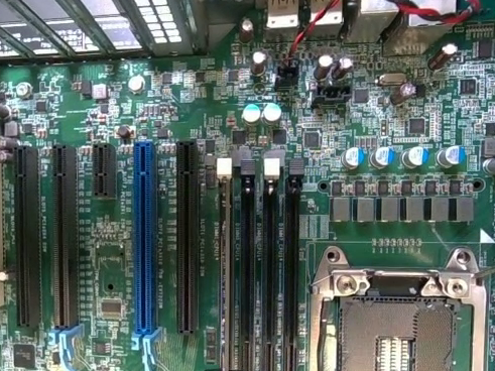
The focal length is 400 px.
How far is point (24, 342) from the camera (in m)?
0.21
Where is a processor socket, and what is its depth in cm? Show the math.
Pixel: (397, 348)
Edge pixels: (308, 353), (486, 356)
Apparent size = sqrt((486 - 308)^2 + (356 - 353)^2) = 178 px
Real size ≈ 7.9 cm
Distance = focal length * real size / apparent size = 400 * 7.9 / 178 = 17.8 cm
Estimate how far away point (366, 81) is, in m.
0.18
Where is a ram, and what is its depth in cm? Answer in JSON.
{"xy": [226, 278], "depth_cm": 18.6}
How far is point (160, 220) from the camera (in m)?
0.20
